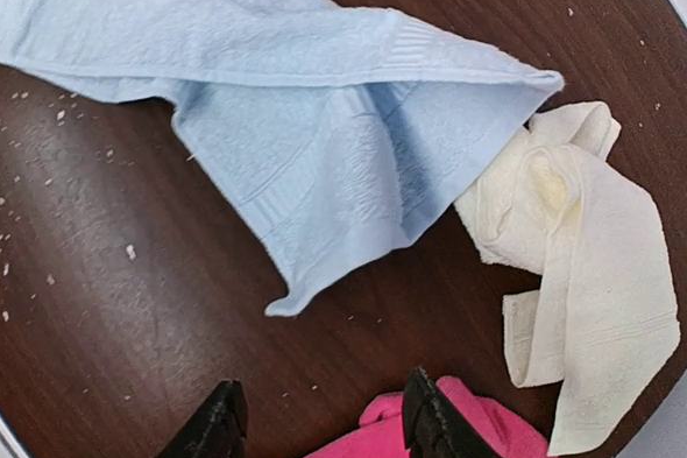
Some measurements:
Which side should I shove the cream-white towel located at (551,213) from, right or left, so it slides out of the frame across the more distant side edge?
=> Right
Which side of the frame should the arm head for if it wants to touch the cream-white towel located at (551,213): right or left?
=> Right
